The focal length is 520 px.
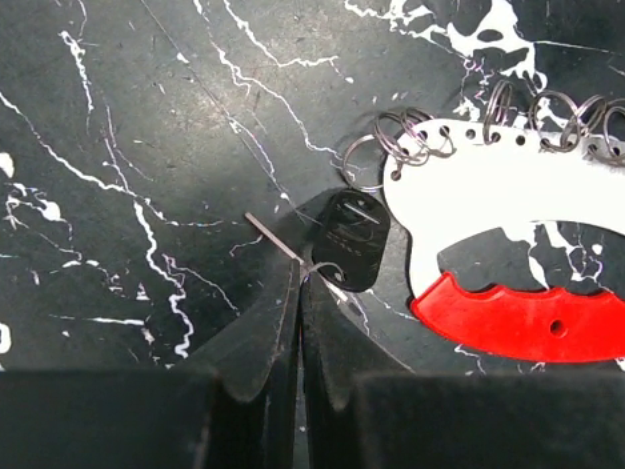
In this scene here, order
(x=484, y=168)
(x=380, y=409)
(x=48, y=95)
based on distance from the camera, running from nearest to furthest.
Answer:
(x=380, y=409) → (x=48, y=95) → (x=484, y=168)

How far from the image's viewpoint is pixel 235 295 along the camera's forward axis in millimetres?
190

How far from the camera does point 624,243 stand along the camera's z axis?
8.31 inches

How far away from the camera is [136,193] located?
0.589ft

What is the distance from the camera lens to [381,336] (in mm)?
200

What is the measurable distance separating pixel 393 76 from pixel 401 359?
0.348 ft

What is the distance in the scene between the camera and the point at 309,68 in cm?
18.3

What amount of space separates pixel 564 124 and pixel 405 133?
64 millimetres

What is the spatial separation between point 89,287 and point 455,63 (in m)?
0.15

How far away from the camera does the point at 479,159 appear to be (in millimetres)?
193

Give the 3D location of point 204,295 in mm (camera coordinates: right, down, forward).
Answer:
(-39, 22, 188)

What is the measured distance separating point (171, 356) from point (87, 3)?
0.409ft

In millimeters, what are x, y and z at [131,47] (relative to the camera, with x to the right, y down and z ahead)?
(-61, -63, 173)

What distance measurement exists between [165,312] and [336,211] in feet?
0.23

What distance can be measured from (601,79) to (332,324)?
0.17 meters

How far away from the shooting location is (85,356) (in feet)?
0.60

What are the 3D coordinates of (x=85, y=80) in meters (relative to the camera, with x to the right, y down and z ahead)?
(-0.076, -0.052, 0.172)

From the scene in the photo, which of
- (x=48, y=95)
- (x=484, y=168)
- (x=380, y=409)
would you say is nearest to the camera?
(x=380, y=409)

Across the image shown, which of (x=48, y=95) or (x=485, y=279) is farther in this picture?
(x=485, y=279)

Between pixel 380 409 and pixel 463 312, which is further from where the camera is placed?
pixel 463 312

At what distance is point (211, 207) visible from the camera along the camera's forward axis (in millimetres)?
184

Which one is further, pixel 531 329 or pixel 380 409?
pixel 531 329

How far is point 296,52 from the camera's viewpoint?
18.1 centimetres
